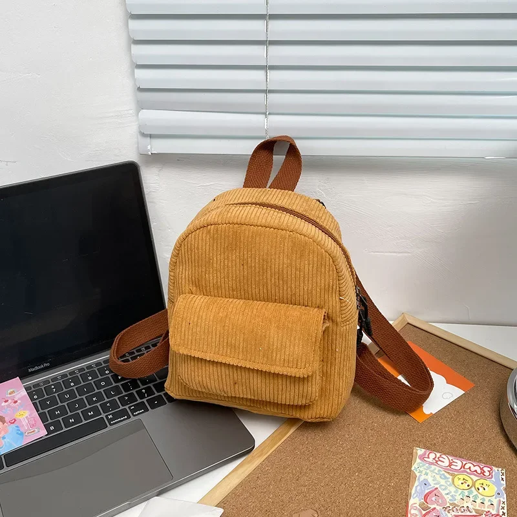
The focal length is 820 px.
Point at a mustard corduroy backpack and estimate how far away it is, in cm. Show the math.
Location: (270, 309)
Edge pixels: (179, 237), (415, 408)
Size in pixels = √((415 − 179)² + (408 − 237)²) = 291 px
Real size ≈ 24.9 cm
Depth = focal length × real size ÷ size in pixels = 820 × 24.9 ÷ 291 = 70.2 cm
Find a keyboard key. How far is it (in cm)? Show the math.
Location: (54, 441)
Edge pixels: (5, 461), (105, 422)
Size in pixels = √((105 − 5)² + (461 − 422)²) = 107 px
Real size ≈ 9.3 cm
Depth = focal length × real size ÷ size in pixels = 820 × 9.3 ÷ 107 = 71.3 cm
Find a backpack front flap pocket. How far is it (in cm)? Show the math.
Location: (248, 349)
Edge pixels: (170, 335), (320, 362)
Size in pixels = √((320 − 170)² + (362 − 335)²) = 152 px
Real size ≈ 13.0 cm
Depth = focal length × real size ÷ size in pixels = 820 × 13.0 ÷ 152 = 70.1 cm
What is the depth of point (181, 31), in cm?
73.5
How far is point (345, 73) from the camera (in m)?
0.748
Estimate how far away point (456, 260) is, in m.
0.847
